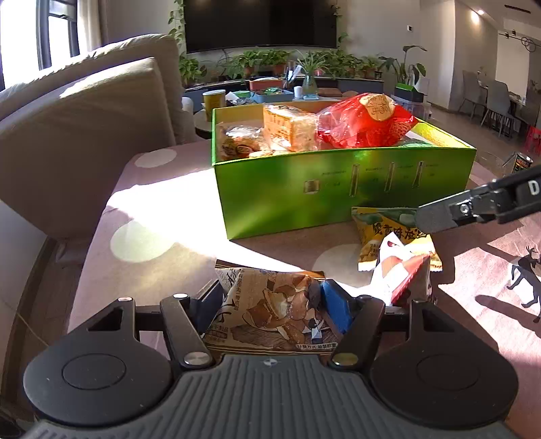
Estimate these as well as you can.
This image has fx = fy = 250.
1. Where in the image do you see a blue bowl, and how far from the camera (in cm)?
Can't see any blue bowl
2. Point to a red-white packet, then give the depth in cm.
[399, 270], 12.3 cm
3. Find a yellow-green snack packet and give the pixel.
[374, 231]
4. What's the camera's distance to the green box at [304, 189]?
19.3 cm
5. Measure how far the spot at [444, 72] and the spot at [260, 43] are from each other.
310.5 cm
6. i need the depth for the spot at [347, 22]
206.7 cm
